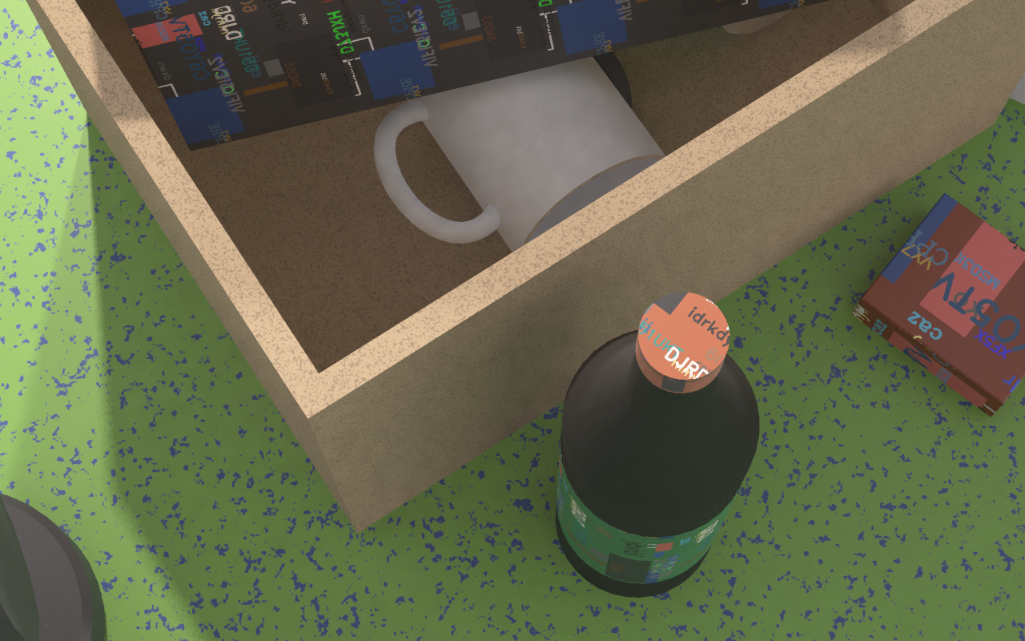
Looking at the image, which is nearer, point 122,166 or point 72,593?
point 72,593

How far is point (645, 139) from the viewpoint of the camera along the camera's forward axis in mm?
873

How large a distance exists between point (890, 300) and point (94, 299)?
0.39m

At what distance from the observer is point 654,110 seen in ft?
3.23

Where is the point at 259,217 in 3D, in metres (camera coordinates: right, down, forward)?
(-0.126, -0.051, 0.968)

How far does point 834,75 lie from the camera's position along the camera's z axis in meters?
0.75

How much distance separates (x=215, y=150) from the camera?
0.98m

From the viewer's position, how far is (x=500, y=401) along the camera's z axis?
867mm

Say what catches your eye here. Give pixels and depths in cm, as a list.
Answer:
- box (955,304): 92.8 cm

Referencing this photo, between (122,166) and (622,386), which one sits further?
(122,166)

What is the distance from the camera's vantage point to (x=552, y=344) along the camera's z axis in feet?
2.74

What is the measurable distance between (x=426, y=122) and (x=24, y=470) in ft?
0.84

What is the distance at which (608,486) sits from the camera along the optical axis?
0.73m

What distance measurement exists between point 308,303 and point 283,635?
0.16 metres

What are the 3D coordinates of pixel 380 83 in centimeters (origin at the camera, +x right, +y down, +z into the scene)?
(-5.7, -10.3, 84.8)

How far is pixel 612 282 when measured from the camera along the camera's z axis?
805mm

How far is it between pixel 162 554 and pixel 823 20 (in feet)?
1.40

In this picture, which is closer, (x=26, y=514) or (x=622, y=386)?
(x=622, y=386)
